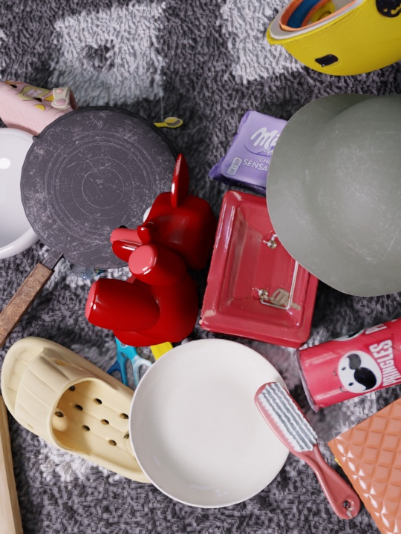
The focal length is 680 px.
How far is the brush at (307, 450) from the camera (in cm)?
73.7
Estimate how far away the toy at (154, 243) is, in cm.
76.8
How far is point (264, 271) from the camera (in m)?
0.724
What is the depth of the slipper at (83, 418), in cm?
79.5
